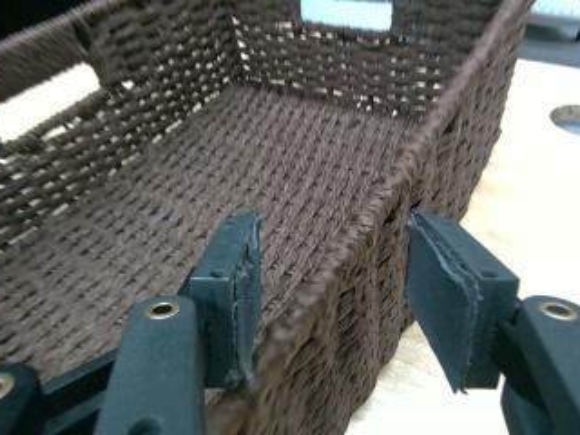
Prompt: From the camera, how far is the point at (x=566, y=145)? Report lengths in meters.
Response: 0.295 meters

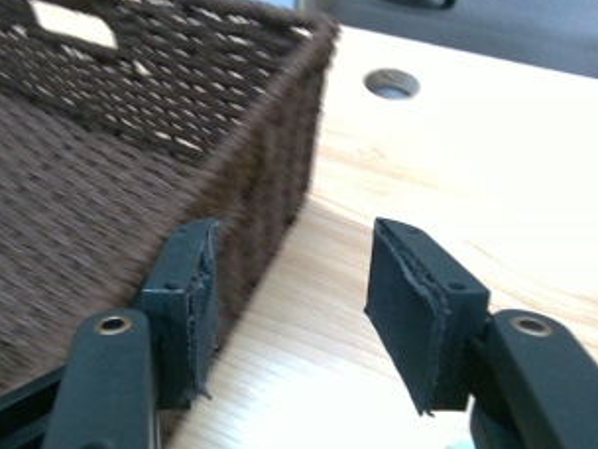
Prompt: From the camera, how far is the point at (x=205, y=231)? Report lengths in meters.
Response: 0.093 meters

